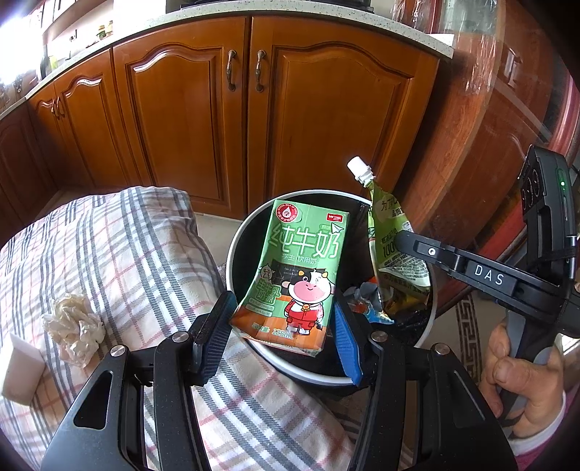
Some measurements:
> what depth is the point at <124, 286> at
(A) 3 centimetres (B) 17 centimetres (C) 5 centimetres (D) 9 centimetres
(B) 17 centimetres
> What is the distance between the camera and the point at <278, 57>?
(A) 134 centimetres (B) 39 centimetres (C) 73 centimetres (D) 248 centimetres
(B) 39 centimetres
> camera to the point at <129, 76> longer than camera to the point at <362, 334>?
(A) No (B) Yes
(B) Yes
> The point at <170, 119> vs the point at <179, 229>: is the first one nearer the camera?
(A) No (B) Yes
(A) No
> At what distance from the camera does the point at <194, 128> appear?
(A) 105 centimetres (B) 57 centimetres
(B) 57 centimetres
